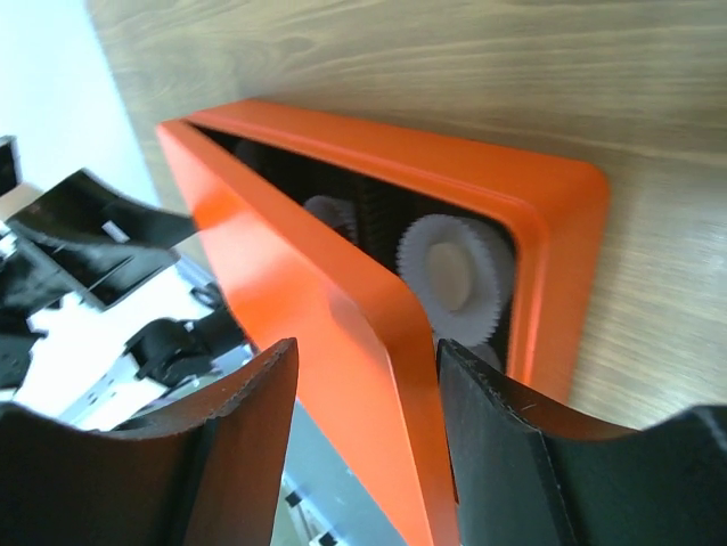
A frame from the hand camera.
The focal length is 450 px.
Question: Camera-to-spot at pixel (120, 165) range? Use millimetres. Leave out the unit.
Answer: 797

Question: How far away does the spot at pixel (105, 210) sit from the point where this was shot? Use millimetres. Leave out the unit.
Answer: 373

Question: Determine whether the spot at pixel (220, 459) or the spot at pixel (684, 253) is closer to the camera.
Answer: spot at pixel (220, 459)

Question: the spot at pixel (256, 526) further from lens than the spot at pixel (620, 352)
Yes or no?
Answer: no

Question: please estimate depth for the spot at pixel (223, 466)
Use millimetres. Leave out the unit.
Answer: 79

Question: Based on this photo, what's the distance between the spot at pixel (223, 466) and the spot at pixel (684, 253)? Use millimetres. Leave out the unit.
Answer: 182

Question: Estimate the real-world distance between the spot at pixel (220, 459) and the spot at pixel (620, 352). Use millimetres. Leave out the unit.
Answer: 207

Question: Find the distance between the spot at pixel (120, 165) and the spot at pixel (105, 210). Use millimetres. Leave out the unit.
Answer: 497

